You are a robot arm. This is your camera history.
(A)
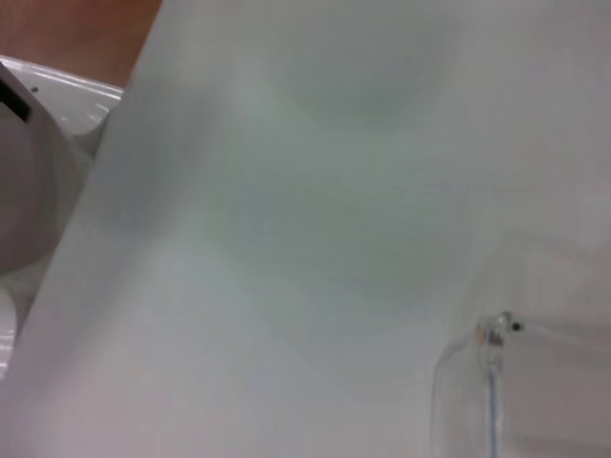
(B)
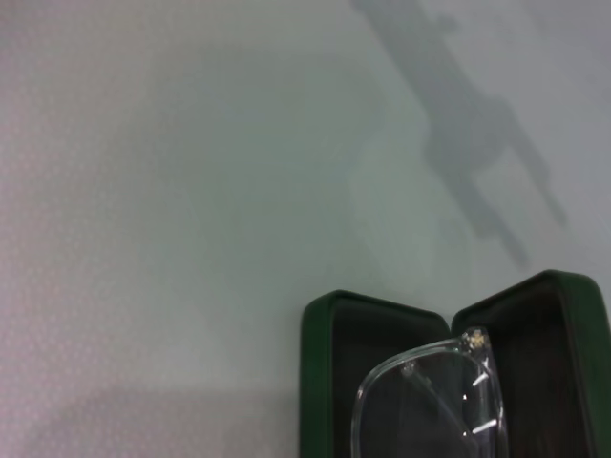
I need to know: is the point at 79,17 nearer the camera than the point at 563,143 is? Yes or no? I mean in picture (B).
yes
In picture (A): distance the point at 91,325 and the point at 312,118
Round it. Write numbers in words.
twelve centimetres
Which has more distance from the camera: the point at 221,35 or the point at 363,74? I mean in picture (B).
the point at 363,74
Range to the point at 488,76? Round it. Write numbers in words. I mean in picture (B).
thirty-five centimetres
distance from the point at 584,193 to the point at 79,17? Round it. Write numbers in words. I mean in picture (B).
thirty-one centimetres
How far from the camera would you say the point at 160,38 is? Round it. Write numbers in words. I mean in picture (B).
twenty centimetres
